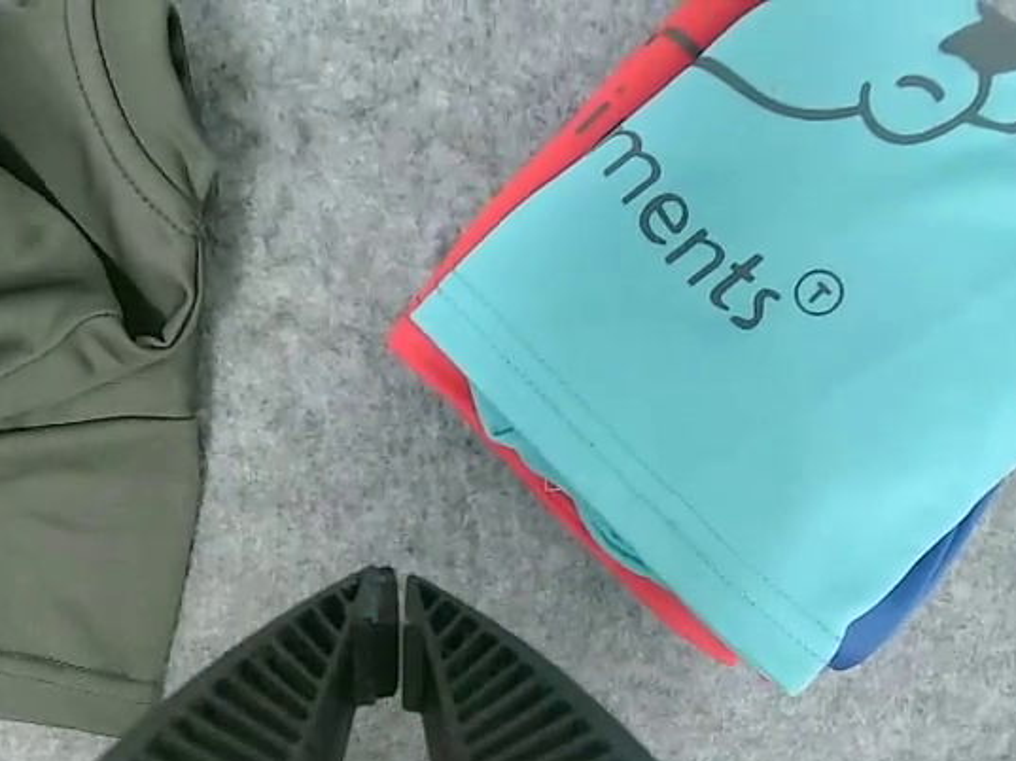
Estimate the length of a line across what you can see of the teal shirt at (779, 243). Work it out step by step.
Physical span ≈ 12.7 cm
Endpoints: (642, 109), (1012, 470)
Apparent span = √((1012 − 642)² + (470 − 109)²) = 517 px
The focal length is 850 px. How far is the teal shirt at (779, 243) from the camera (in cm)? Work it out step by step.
Depth = focal length × physical span / apparent span = 850 × 12.7 / 517 = 20.9 cm
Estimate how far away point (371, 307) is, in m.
0.266
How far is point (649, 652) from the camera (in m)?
0.284
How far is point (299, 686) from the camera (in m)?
0.109
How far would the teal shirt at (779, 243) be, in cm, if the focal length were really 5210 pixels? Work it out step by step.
Depth = focal length × physical span / apparent span = 5210 × 12.7 / 517 = 128.0 cm
